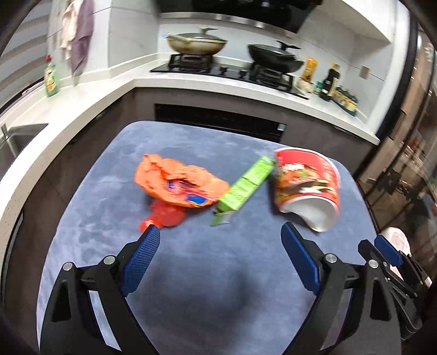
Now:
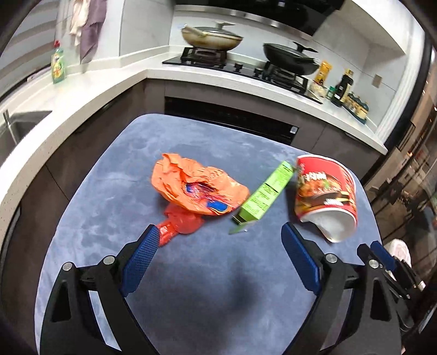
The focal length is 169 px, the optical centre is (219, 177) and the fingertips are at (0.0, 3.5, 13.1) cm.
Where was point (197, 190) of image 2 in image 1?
[178, 186]
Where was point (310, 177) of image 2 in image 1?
[286, 168]
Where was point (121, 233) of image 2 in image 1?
[113, 229]
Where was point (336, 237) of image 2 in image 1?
[321, 226]
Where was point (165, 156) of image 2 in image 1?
[145, 156]
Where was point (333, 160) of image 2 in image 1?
[312, 151]
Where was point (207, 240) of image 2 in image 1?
[189, 232]
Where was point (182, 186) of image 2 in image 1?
[163, 183]
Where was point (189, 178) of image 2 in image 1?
[169, 175]
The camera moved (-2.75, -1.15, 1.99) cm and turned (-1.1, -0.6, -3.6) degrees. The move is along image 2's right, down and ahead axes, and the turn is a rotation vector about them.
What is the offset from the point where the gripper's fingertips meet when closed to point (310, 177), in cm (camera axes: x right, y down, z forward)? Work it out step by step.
Match in image 1: (286, 168)
Lens distortion: too large to triangulate
Depth ≈ 23.2 cm
Right of the camera ≈ 14.1 cm
Down from the camera ≈ 0.0 cm
From the fingertips = (right, down, depth) - fingertips = (14.1, 0.0, 23.2) - (0.0, 3.5, 13.1) = (14.1, -3.5, 10.1) cm
Would closing now pinch that exact spot? no
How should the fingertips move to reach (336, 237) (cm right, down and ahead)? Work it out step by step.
Match in image 1: (321, 226)
Lens distortion: too large to triangulate
Depth ≈ 21.6 cm
Right of the camera ≈ 19.5 cm
Down from the camera ≈ 9.9 cm
From the fingertips = (right, down, depth) - fingertips = (19.5, 9.9, 21.6) - (0.0, 3.5, 13.1) = (19.5, 6.4, 8.5) cm
Would closing now pinch that exact spot? no
